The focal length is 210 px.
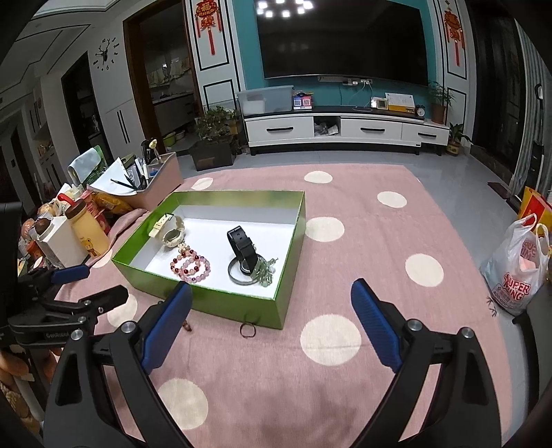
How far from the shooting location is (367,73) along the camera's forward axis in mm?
1475

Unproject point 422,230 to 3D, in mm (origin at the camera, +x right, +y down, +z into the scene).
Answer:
(284, 12, 333)

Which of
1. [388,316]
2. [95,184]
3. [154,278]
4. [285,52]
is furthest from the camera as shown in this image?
[285,52]

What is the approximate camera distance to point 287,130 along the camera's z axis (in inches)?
68.09

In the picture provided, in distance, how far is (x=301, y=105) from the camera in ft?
5.48

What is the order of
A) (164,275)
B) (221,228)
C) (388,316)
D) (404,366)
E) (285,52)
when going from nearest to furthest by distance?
1. (404,366)
2. (388,316)
3. (164,275)
4. (221,228)
5. (285,52)

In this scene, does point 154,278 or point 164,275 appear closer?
point 154,278

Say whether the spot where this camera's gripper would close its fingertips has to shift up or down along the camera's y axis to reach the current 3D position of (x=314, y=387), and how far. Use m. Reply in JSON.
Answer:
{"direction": "down", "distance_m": 0.139}

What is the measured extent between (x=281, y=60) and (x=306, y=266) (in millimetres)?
1992

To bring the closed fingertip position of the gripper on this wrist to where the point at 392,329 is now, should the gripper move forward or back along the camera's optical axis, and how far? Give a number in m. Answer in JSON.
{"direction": "back", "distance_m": 0.063}

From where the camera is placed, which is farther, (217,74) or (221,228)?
(217,74)

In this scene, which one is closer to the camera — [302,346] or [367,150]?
[302,346]

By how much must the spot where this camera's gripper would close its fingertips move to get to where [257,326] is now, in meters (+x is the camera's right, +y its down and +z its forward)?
(-0.020, 0.093, 0.116)

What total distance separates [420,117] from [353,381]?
87.97 inches

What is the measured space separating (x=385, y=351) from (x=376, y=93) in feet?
7.44

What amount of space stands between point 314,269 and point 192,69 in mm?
2327

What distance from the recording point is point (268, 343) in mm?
226

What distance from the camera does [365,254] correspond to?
0.31 m

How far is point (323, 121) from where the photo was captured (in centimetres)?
174.1

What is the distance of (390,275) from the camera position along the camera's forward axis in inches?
10.80

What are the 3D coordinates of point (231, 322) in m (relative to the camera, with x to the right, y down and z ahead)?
(-0.055, 0.129, 0.254)

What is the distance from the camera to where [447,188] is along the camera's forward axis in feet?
3.91

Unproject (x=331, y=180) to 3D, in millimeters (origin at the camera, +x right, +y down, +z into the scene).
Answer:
(145, -110, 510)

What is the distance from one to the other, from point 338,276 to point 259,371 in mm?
170

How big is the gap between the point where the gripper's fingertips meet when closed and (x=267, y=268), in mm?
175

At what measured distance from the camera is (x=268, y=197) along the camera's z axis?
14.38 inches

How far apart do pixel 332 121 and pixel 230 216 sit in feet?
5.67
